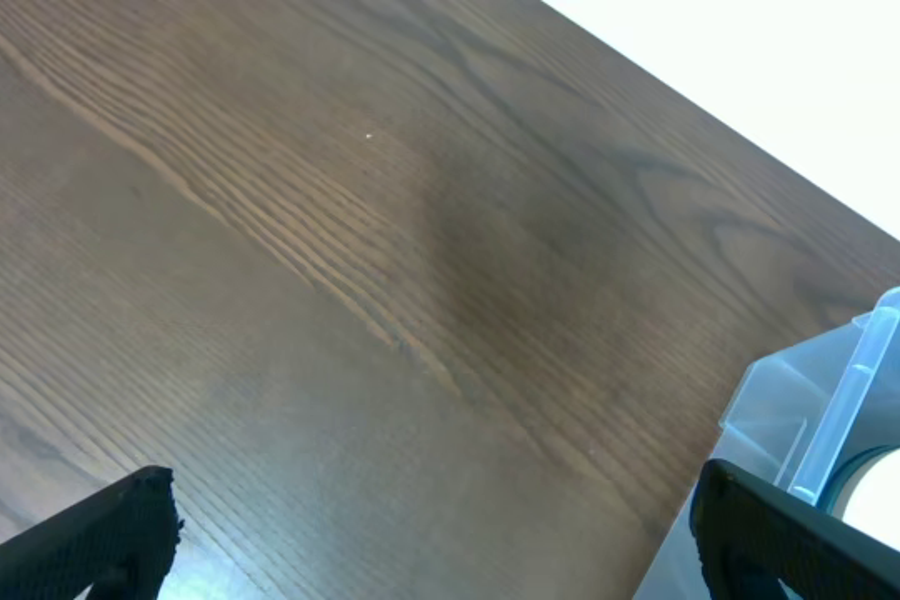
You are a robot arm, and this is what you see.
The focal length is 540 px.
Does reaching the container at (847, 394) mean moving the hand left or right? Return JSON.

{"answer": "right"}

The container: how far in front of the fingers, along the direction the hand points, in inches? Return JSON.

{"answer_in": 6.6}

